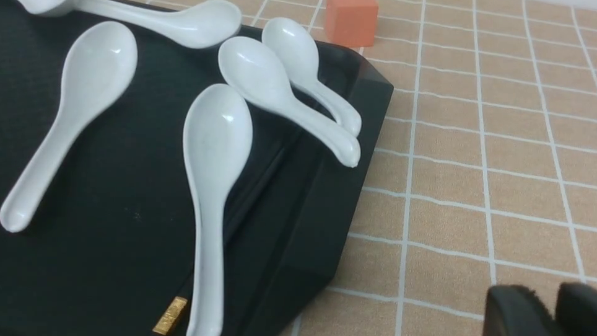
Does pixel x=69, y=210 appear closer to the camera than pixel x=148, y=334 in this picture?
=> no
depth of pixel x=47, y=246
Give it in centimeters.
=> about 29.1 centimetres
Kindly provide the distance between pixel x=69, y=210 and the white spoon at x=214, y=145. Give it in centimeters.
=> about 8.5 centimetres
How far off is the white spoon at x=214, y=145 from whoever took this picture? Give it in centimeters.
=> about 32.3 centimetres
